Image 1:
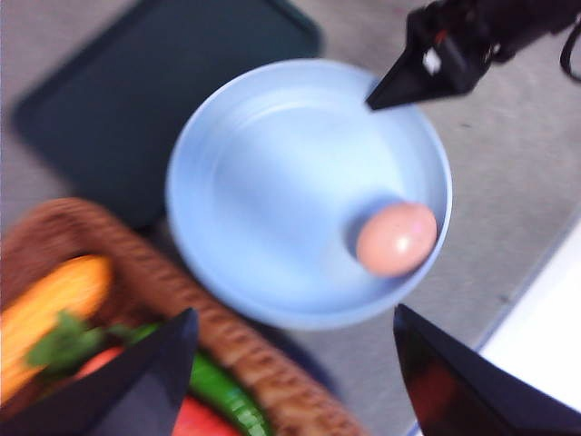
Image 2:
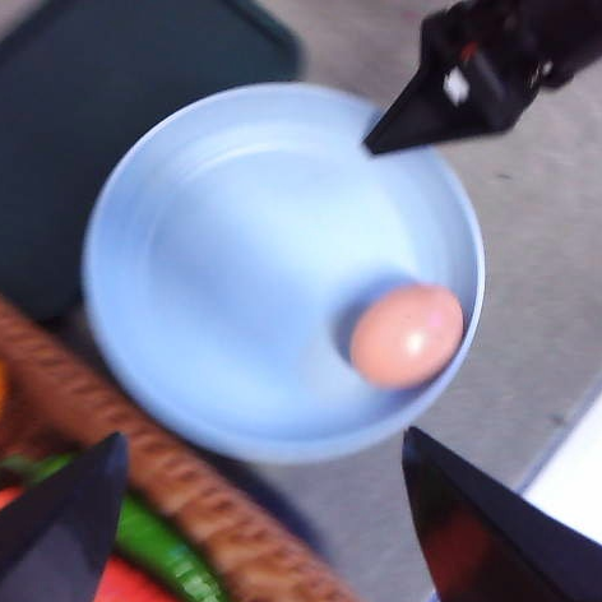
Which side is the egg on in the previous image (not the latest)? right
